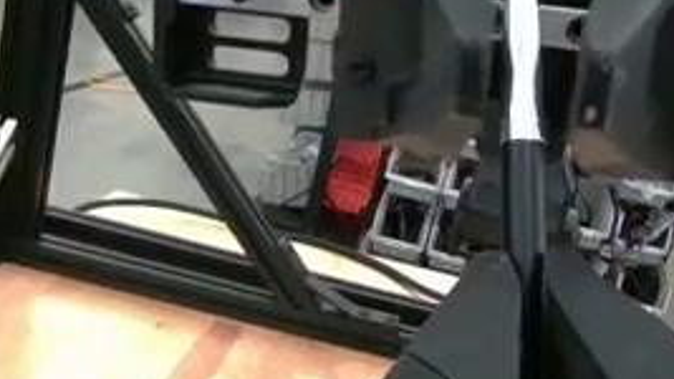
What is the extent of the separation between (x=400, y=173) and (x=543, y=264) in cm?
214.5

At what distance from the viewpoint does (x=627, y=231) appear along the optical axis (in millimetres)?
2127

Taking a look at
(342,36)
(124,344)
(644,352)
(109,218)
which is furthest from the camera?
(109,218)

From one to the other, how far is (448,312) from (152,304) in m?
0.550

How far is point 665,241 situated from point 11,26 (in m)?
1.924

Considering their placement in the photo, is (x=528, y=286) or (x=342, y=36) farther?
(x=342, y=36)

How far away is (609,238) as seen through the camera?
2.117m

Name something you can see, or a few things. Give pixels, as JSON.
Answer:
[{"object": "makeup brush", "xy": [521, 66]}]

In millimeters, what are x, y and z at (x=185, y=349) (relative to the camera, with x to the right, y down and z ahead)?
(-97, 104, 561)

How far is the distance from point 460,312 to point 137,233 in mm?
610

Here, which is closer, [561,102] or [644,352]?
[644,352]

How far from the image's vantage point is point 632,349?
73 mm

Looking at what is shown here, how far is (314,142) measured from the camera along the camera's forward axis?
9.426 feet

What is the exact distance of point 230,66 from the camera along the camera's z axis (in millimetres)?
213

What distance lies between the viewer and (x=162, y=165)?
3249mm

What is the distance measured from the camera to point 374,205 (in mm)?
2453

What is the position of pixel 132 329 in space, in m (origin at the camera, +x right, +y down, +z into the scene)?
(-0.133, 0.093, 0.574)

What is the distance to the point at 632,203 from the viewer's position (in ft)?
6.948
